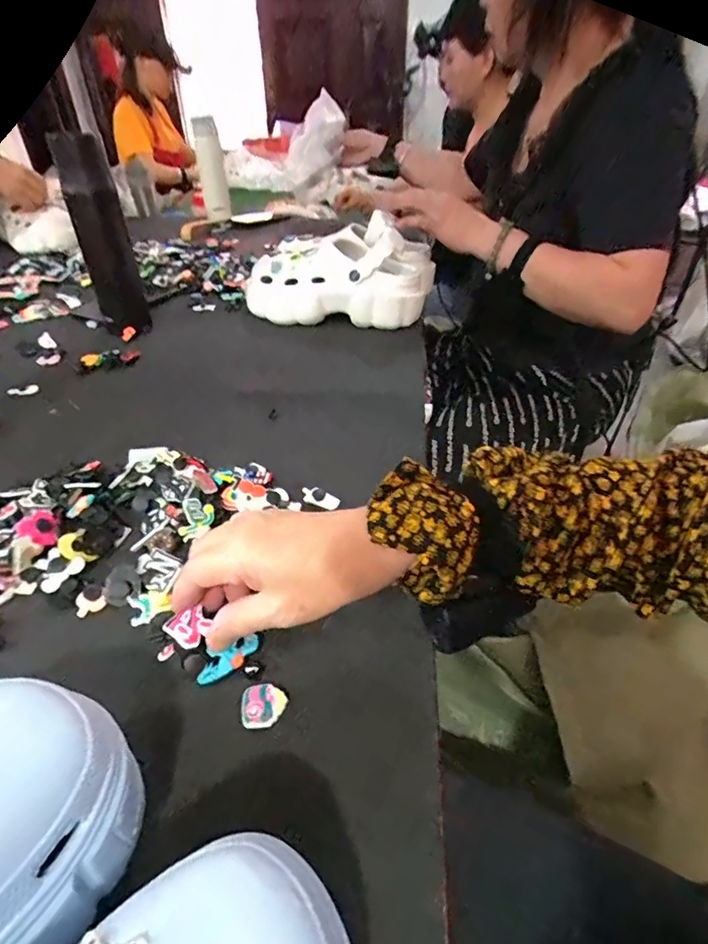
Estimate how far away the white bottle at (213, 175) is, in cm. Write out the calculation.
Edges: (203, 115), (220, 222)
Actual size ≈ 27.9 cm
Size in pixels = √((220 - 203)² + (222 - 115)²) = 108 px
Focal length ≈ 490 px
Depth = focal length · actual size / size in pixels = 490 · 27.9 / 108 = 126.6 cm
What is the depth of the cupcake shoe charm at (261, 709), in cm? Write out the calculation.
Edges: (240, 704), (288, 704)
Actual size ≈ 2.7 cm
Size in pixels = 288 - 240 = 48 px
Depth = focal length · actual size / size in pixels = 490 · 2.7 / 48 = 27.6 cm
